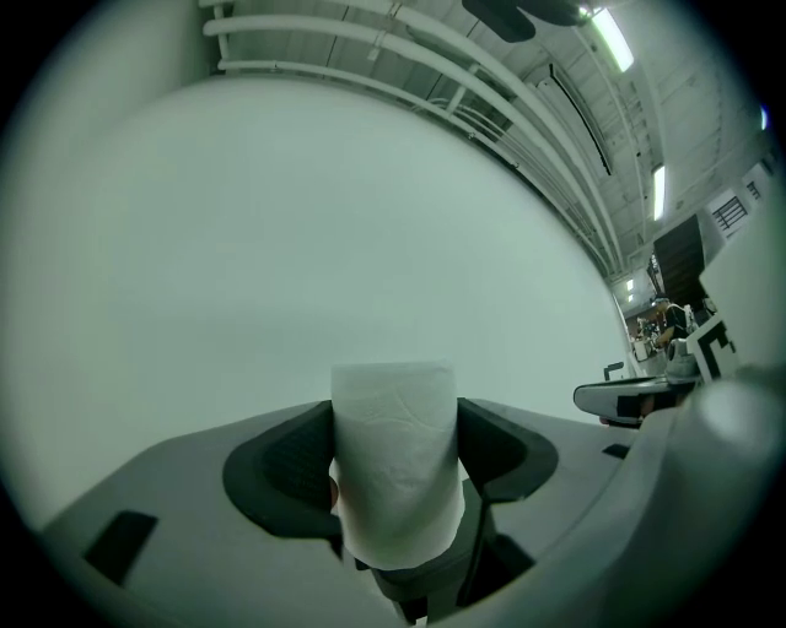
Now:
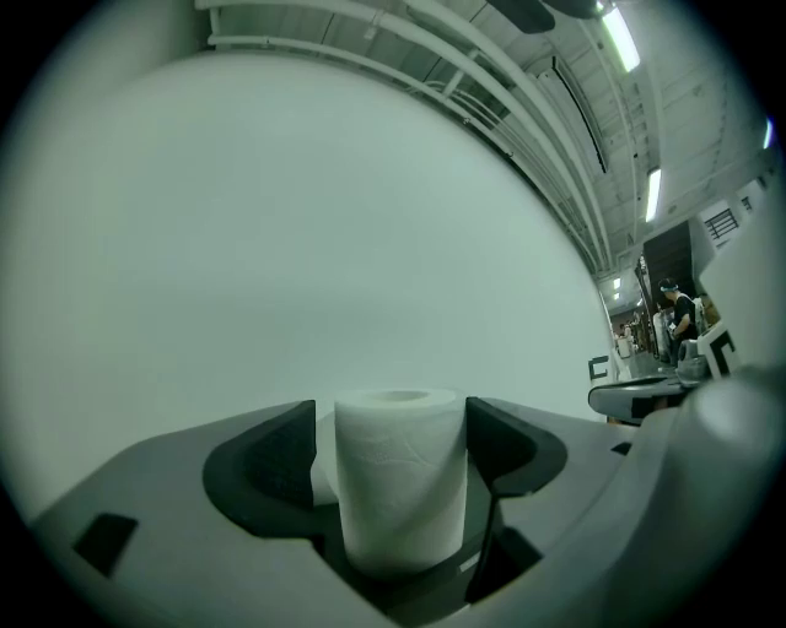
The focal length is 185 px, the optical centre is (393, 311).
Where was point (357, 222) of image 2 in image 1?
[384, 254]
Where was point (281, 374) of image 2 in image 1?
[326, 397]
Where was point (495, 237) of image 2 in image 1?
[507, 255]
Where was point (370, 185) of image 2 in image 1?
[391, 216]
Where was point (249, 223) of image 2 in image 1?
[287, 259]
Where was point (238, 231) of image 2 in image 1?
[277, 266]
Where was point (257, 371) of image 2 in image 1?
[304, 395]
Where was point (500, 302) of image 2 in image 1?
[515, 319]
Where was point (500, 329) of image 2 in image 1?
[516, 346]
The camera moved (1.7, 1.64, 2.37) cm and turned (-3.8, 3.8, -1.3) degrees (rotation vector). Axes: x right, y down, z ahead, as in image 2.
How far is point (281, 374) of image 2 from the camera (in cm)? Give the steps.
Match in image 1: (326, 397)
Lens distortion: too large to triangulate
Estimated depth ≈ 13.2 cm
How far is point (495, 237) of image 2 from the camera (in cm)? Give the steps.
Match in image 1: (507, 255)
Lens distortion: too large to triangulate
Estimated depth ≈ 38.7 cm
